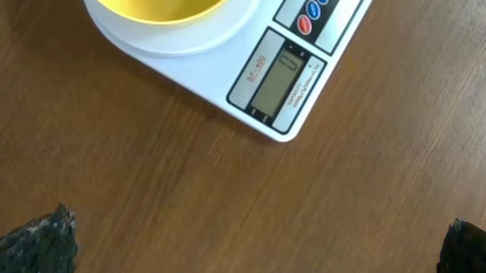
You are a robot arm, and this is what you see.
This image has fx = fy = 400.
1. Compute the distance along the gripper's forward axis from the finger tips to the display. Round it. Write numbers in words.
twenty-two centimetres
2. Give me the side offset to the scale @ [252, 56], measured from the fingertips. Round it. Write numbers in words.
left: one centimetre
3. How much reach is still needed along the approach axis to get level with the scale? Round it. Write numbers in words.
twenty-two centimetres
4. How far laterally do the gripper fingers have to travel to be aligned with the display? Round it. Write numbers in words.
right: two centimetres
